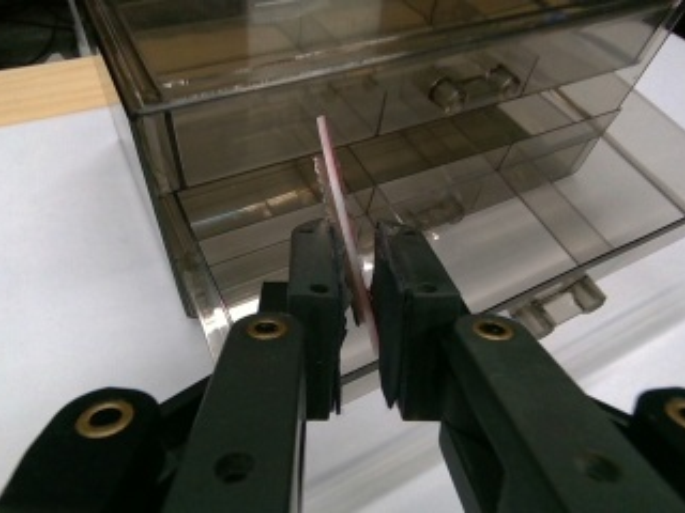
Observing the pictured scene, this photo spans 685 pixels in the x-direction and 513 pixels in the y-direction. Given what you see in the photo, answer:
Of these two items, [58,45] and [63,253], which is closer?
[63,253]

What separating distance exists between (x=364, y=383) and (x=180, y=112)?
0.289 ft

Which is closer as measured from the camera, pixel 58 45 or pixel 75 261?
pixel 75 261

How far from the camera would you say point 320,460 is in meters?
0.167

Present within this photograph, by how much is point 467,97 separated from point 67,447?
16.0 cm

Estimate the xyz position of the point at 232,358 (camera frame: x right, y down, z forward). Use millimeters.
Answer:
(-16, 15, 67)

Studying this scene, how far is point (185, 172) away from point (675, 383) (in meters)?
0.219

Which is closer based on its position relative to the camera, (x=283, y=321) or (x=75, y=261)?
(x=283, y=321)

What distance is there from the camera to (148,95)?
119mm

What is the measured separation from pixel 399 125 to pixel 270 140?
0.168ft

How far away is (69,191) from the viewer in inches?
9.08

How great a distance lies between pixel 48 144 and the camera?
25.0 cm

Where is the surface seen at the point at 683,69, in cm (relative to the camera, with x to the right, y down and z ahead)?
(27.0, -14.9, 37.7)

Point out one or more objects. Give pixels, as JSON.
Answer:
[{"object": "thin pink card", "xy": [343, 214]}]

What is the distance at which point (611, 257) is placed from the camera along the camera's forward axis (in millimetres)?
164

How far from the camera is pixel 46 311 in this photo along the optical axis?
0.189m

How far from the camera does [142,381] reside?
0.176m

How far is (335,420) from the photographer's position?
6.98 inches
